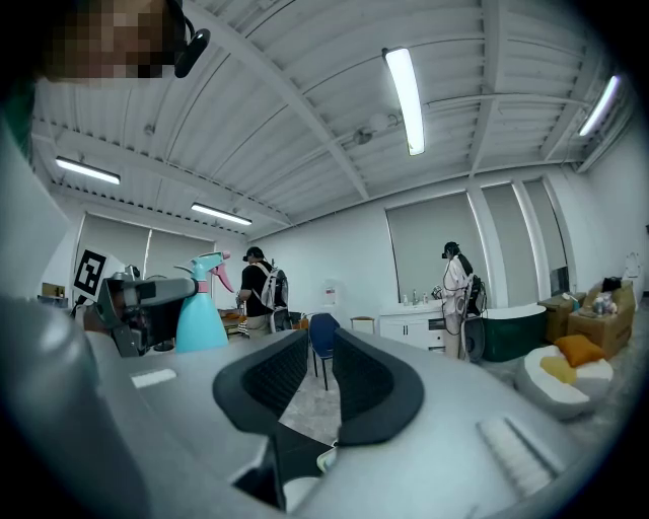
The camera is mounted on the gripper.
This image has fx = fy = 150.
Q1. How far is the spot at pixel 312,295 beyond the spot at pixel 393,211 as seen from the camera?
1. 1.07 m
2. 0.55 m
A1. 2

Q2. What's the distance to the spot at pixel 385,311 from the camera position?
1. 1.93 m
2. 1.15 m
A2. 1

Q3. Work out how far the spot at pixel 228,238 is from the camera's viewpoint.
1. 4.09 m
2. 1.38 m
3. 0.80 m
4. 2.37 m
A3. 1

